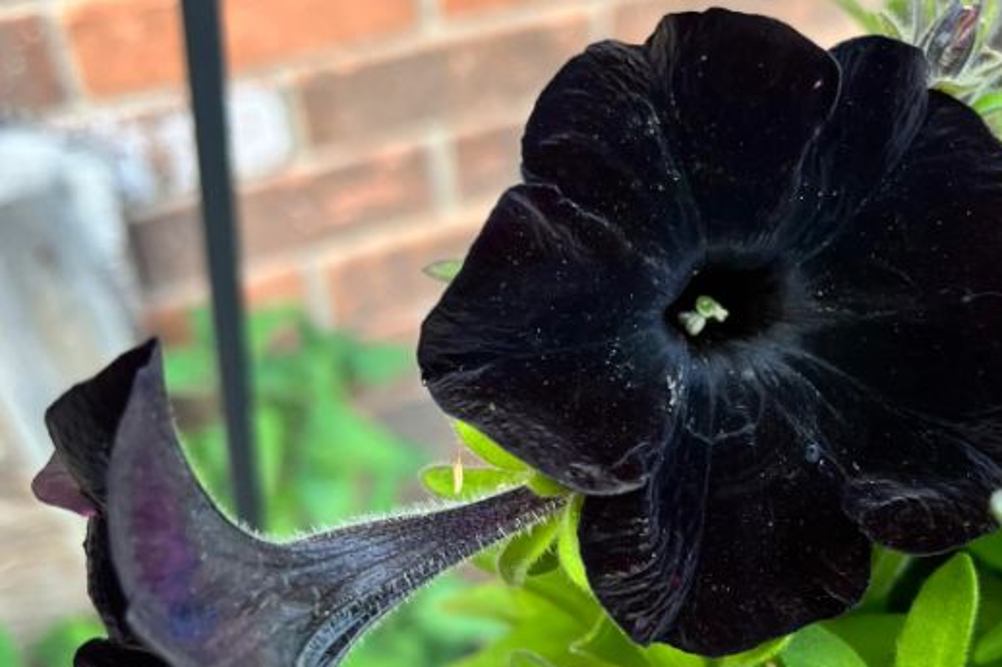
**Quick one: depth of the black petunia flower located at 755,323?**
~26.3 cm

**Estimate depth: the trumpet-shaped black flower located at 236,638.**
~22.7 cm

